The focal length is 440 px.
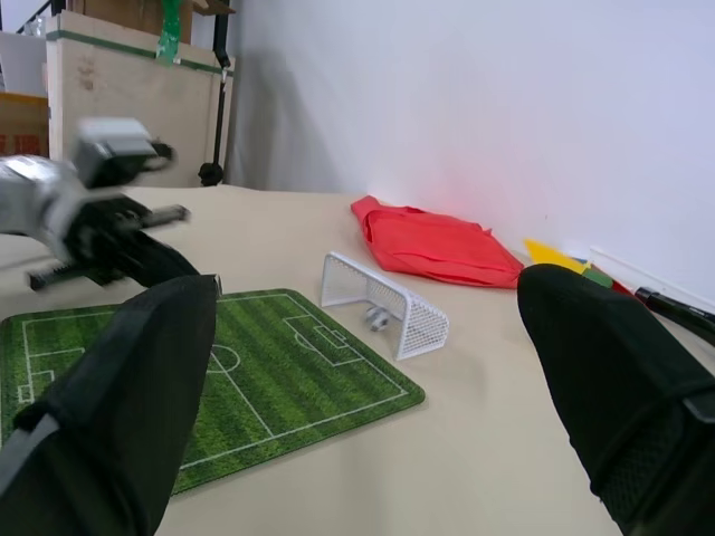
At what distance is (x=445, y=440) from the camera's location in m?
0.269

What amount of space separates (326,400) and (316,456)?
0.050m

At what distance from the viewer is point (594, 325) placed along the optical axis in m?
0.072

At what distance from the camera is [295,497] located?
0.209 metres

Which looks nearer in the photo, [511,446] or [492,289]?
[511,446]

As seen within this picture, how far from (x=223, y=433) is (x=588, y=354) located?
0.697ft

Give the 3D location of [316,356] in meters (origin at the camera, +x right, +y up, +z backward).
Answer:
(-0.026, -0.068, -0.333)

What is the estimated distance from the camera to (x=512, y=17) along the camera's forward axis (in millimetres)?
782

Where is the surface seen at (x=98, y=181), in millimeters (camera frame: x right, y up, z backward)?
(-179, 60, -309)

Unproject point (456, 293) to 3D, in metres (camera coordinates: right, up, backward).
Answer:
(0.129, -0.033, -0.541)

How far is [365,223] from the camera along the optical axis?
27.03 inches

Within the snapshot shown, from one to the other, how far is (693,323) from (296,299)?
0.498 metres

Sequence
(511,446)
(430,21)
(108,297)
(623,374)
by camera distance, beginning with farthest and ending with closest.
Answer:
1. (430,21)
2. (108,297)
3. (511,446)
4. (623,374)

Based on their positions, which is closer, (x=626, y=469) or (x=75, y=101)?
(x=626, y=469)

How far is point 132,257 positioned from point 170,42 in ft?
3.301

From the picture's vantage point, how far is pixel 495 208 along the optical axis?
2.767ft

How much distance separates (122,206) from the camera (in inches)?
12.99

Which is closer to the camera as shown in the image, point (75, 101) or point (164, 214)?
point (164, 214)

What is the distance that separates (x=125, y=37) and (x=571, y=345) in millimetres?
1247

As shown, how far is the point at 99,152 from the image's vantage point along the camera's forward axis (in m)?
0.288

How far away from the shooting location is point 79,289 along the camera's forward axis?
0.364m

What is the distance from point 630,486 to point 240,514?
0.579ft

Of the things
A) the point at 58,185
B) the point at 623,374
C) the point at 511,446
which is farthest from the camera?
the point at 58,185
